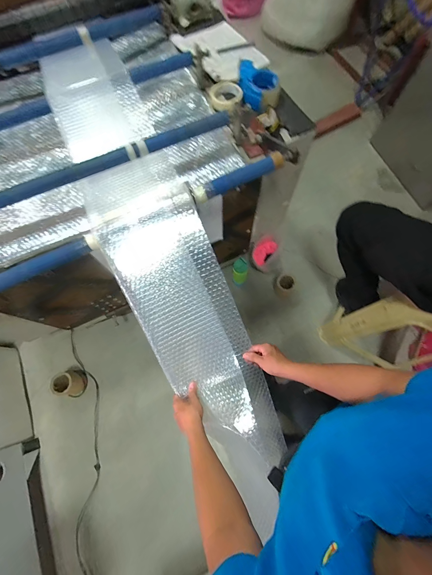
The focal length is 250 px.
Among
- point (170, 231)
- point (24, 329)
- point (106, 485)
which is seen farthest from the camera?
point (24, 329)

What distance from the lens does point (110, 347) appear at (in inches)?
51.59

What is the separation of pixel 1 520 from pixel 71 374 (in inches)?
20.86

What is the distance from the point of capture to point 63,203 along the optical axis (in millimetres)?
677

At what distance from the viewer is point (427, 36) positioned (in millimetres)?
1220

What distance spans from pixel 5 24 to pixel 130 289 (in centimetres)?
98.1

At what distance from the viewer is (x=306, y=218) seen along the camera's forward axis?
4.592 ft

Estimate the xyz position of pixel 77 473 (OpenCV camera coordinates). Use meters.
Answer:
(-0.622, 0.835, 1.111)

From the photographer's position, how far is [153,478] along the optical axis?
1.151 meters

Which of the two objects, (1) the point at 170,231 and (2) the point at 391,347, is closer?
(1) the point at 170,231

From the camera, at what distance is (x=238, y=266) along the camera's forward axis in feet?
3.951

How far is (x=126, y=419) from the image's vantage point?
1.238 meters

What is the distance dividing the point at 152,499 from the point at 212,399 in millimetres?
905

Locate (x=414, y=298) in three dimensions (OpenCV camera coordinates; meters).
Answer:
(0.575, 0.033, 0.716)

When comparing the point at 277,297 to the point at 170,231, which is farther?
the point at 277,297

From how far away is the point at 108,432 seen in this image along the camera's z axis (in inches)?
46.86

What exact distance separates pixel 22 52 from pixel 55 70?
0.251 metres

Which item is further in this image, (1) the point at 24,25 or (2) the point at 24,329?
(2) the point at 24,329

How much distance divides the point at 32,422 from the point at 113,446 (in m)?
0.413

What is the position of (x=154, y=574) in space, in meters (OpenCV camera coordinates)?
(-0.254, 1.187, 1.022)

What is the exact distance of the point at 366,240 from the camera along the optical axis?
30.77 inches

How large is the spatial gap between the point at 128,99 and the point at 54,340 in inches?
45.50

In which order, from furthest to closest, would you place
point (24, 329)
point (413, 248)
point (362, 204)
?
point (24, 329) → point (362, 204) → point (413, 248)
